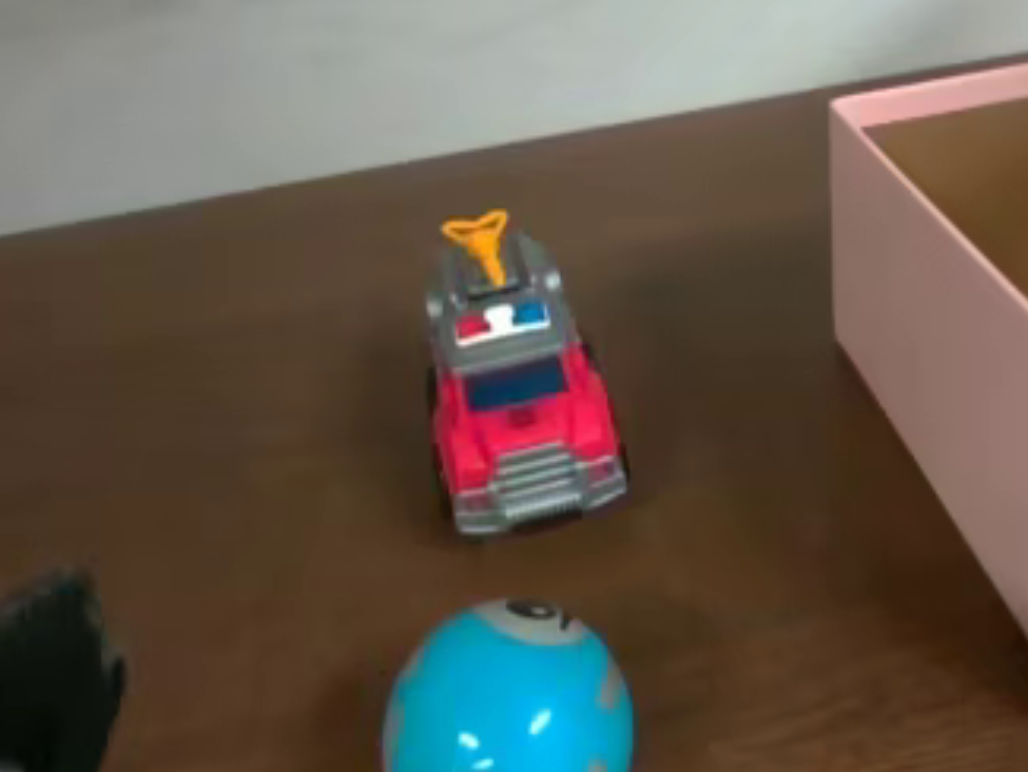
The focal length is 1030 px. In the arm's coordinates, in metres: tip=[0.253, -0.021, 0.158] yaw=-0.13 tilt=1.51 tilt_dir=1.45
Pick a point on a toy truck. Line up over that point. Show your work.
Toy truck: at (532, 463)
Spot straight below the gripper: below the image
Offset right in the image ≈ -0.041 m
Offset up in the image ≈ 0.185 m
Image right, in the arm's axes = (cos(yaw), sin(yaw)) = (cos(-0.13), sin(-0.13)) = (0.992, -0.130)
Image up, in the arm's axes = (-sin(yaw), cos(yaw)) = (0.130, 0.992)
Move = offset right · image right + offset up · image up = -0.041 · (0.992, -0.130) + 0.185 · (0.130, 0.992) = (-0.017, 0.189) m
Goal = tip + move = (0.253, -0.021) + (-0.017, 0.189) = (0.236, 0.168) m
Length of the move = √((-0.017)² + 0.189²) = 0.190 m
Lined up before the move (within 0.02 m)? 0.190 ≥ 0.02, so no
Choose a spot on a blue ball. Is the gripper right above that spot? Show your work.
Blue ball: at (514, 716)
Spot straight below the gripper: below the image
Offset right in the image ≈ -0.036 m
Offset up in the image ≈ 0.081 m
Image right, in the arm's axes = (cos(yaw), sin(yaw)) = (cos(-0.13), sin(-0.13)) = (0.992, -0.130)
Image up, in the arm's axes = (-sin(yaw), cos(yaw)) = (0.130, 0.992)
Move = offset right · image right + offset up · image up = -0.036 · (0.992, -0.130) + 0.081 · (0.130, 0.992) = (-0.025, 0.085) m
Goal = tip + move = (0.253, -0.021) + (-0.025, 0.085) = (0.228, 0.064) m
Length of the move = √((-0.025)² + 0.085²) = 0.089 m
Lined up (within 0.02 m)? 0.089 ≥ 0.02, so no
